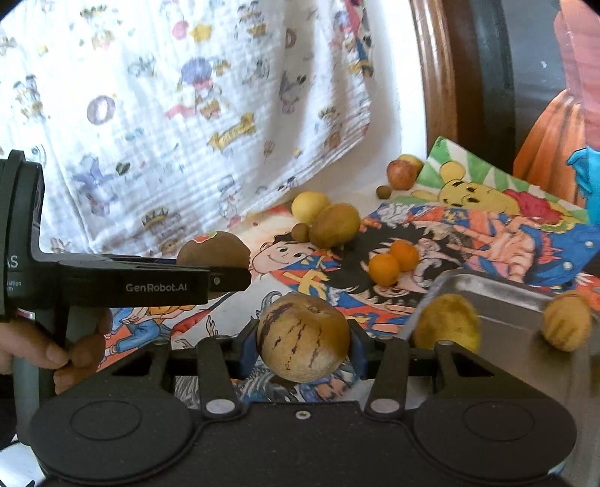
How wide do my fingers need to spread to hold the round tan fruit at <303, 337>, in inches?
1.6 in.

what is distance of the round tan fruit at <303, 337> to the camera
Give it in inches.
4.4 in.

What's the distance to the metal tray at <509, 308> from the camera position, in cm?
21.9 cm.

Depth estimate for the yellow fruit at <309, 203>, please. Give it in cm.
41.2 cm.

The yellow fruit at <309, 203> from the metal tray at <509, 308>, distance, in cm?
30.3 cm.

